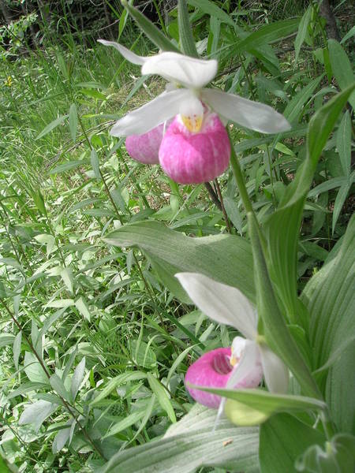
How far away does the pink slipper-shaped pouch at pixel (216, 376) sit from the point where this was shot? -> It's about 34.2 cm away.
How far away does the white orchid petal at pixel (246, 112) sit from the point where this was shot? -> It's about 37.2 cm away.
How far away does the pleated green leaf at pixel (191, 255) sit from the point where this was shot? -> It's about 40.8 cm away.
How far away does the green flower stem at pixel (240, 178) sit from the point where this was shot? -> It's about 37.9 cm away.
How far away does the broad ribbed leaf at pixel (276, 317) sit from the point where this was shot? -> It's about 31.7 cm away.
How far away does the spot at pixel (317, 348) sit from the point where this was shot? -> It's about 39.4 cm away.
